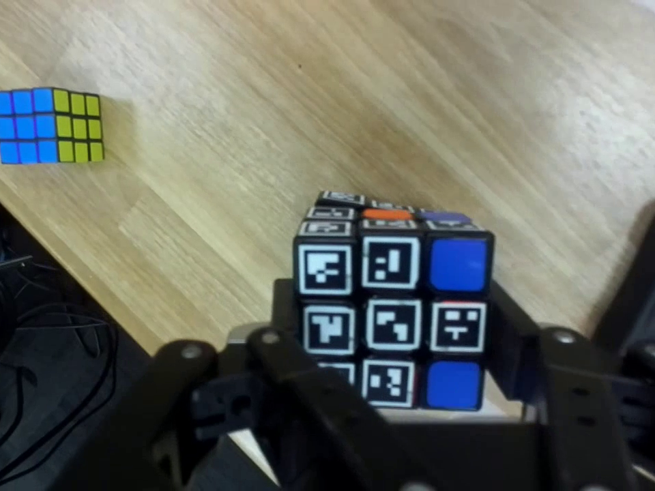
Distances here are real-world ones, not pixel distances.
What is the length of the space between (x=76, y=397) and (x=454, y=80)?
3.934ft

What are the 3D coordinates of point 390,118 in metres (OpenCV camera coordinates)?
(0.023, -0.046, 0.183)

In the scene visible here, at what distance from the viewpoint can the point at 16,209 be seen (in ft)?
0.74

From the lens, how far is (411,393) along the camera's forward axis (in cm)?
15.0

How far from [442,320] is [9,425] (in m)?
1.37

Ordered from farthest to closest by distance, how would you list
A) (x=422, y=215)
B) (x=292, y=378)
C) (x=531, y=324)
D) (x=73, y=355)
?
(x=73, y=355) > (x=422, y=215) > (x=531, y=324) > (x=292, y=378)

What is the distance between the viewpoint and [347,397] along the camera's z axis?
0.09 metres

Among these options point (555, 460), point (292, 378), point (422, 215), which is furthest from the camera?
point (422, 215)

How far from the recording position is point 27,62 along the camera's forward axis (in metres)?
0.21

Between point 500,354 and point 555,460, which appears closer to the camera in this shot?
point 555,460

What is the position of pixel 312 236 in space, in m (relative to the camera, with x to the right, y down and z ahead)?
(-0.005, -0.003, 0.142)

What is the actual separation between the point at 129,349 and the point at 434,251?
3.449ft

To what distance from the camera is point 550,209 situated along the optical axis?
0.18 metres

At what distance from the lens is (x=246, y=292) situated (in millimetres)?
210

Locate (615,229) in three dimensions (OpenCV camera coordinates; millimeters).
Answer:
(97, -5, 177)

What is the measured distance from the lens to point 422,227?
14.6 centimetres

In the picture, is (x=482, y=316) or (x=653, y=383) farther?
(x=482, y=316)

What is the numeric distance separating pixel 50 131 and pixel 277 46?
0.09 m

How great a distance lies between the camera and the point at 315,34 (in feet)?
0.60

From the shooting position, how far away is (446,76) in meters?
0.18

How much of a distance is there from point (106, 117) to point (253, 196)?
2.83 inches

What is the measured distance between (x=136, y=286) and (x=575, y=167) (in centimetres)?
18.1

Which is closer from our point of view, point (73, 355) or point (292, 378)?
point (292, 378)
